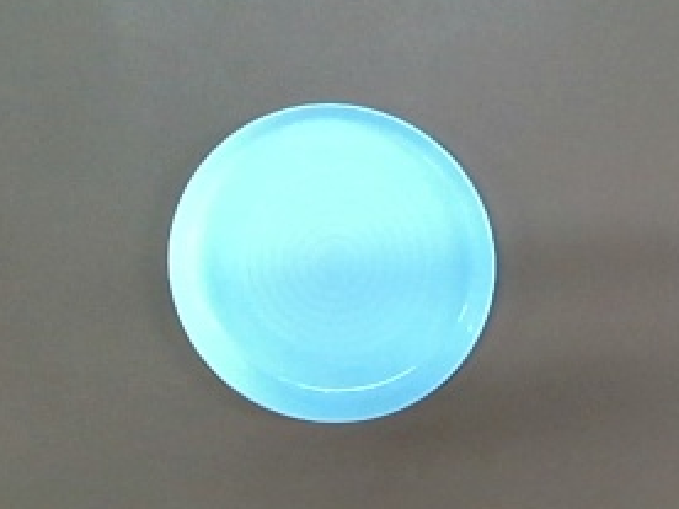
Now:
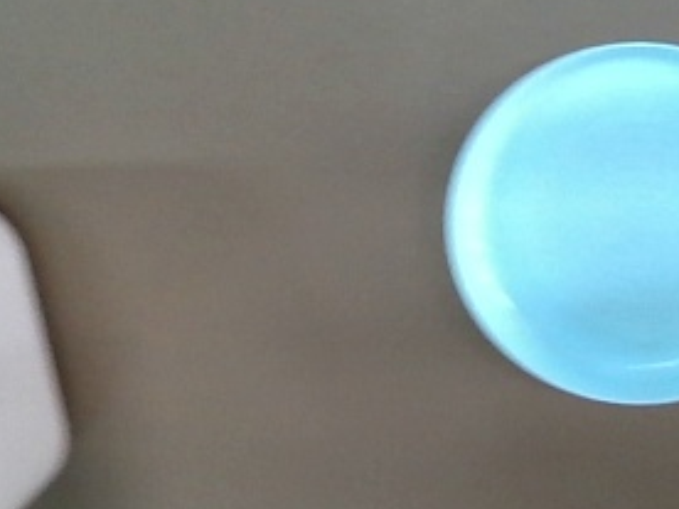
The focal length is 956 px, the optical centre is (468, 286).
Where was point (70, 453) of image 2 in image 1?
out of view
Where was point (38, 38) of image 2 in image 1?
out of view
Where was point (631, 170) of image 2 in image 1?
[331, 215]
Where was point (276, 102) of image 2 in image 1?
[1, 152]
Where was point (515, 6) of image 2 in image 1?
[226, 71]
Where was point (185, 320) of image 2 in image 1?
out of view
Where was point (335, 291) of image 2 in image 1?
[59, 332]
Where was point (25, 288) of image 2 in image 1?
out of view
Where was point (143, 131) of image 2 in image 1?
out of view
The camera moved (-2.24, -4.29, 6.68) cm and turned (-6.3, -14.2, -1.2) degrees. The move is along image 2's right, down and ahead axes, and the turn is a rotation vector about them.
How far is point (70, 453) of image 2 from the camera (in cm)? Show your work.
In image 1: out of view, so can't triangulate
Depth by eye ≈ 60.6 cm
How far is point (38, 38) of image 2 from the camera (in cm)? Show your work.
In image 1: out of view, so can't triangulate
Depth by eye ≈ 51.7 cm
